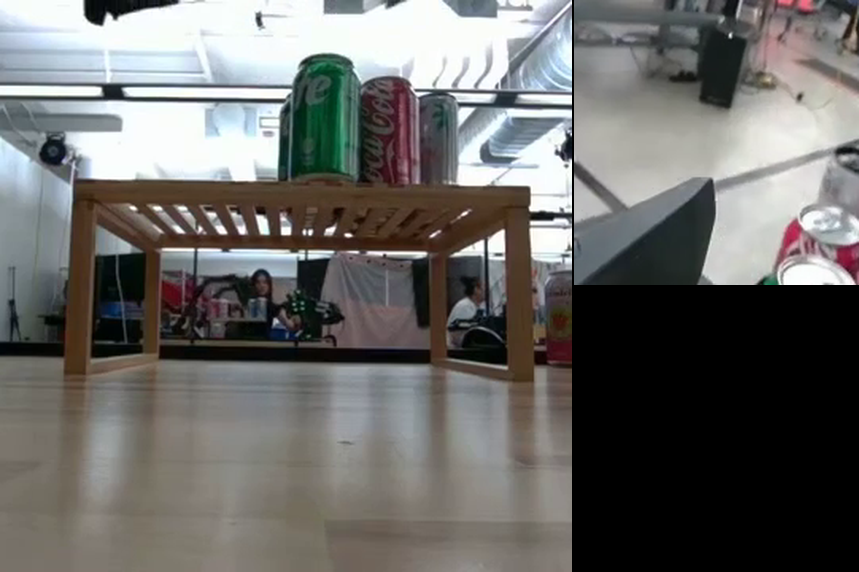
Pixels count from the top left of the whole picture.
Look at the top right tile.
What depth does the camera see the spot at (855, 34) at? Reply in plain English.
In camera coordinates, the spot at (855, 34) has a depth of 5.50 m.
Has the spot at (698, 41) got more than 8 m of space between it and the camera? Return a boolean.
False
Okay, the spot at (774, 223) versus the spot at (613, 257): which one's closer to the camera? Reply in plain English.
Looking at the spot at (774, 223) and the spot at (613, 257), what sits nearer the lens is the spot at (613, 257).
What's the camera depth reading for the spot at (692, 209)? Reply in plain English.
Relative to the camera, the spot at (692, 209) sits at a depth of 0.10 m.
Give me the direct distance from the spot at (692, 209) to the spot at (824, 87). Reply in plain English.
Going straight from the spot at (692, 209) to the spot at (824, 87) covers 4.79 m.
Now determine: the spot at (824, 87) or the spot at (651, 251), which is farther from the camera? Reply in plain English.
Seen from the camera, of the spot at (824, 87) and the spot at (651, 251) the further one is the spot at (824, 87).
